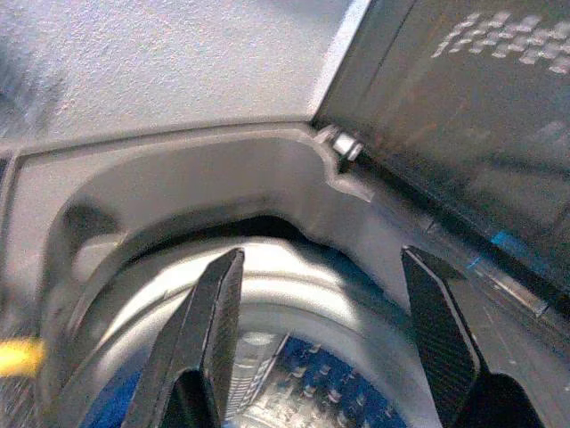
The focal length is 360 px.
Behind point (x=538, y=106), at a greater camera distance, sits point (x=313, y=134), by 0.09 m.
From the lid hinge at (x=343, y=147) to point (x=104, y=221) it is 0.19 m.
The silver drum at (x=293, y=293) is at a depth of 0.34 m.
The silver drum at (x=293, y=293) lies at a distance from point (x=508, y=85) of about 0.23 m.
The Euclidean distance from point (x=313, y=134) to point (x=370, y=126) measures 0.05 m.
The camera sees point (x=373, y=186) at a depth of 0.29 m.
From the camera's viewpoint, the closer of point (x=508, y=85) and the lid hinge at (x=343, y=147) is point (x=508, y=85).
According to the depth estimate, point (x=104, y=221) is 0.24 m from the camera.
